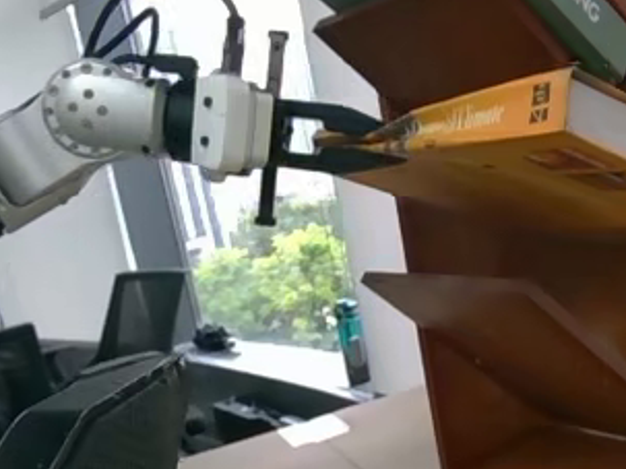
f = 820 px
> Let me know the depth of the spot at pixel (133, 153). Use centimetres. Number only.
50.4
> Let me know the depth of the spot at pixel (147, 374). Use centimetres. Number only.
9.1
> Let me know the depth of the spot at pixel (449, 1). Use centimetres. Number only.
44.6
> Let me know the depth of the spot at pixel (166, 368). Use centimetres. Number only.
9.6
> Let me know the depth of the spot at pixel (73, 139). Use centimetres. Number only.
49.5
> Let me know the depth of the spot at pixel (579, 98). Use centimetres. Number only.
33.1
